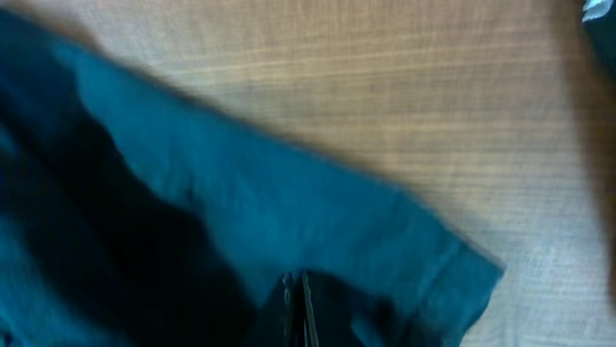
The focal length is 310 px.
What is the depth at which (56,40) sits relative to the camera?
124 millimetres

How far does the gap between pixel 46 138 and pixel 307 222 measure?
11.1 cm

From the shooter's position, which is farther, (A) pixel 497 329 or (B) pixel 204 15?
(B) pixel 204 15

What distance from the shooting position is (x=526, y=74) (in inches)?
3.92

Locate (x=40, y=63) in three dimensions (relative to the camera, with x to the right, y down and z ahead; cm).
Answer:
(-10.7, -4.4, 12.5)

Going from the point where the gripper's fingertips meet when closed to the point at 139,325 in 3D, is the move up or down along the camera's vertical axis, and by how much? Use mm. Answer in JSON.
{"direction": "down", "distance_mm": 21}

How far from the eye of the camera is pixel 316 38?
4.35 inches

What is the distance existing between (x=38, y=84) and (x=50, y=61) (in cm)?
1.0

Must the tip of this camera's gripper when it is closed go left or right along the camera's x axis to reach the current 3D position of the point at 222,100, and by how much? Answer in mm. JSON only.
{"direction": "left", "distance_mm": 30}

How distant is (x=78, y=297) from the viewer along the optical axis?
0.112m

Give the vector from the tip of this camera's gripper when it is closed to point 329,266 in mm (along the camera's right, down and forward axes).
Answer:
(9, -3, 12)

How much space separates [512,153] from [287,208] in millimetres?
75

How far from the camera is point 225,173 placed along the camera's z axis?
0.112 metres

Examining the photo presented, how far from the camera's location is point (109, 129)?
0.396ft

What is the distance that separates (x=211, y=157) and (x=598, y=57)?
12.8 cm

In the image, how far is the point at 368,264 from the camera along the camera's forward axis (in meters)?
0.104

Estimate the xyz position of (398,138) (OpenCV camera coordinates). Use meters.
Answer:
(0.031, -0.011, 0.104)

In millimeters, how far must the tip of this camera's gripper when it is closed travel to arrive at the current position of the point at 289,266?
15

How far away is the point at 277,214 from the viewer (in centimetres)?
11.0

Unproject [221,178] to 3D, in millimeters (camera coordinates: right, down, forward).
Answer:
(-30, 2, 112)

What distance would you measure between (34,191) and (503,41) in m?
0.179

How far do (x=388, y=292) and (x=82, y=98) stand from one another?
136mm

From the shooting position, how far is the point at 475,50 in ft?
0.335

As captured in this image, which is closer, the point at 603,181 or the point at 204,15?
the point at 603,181
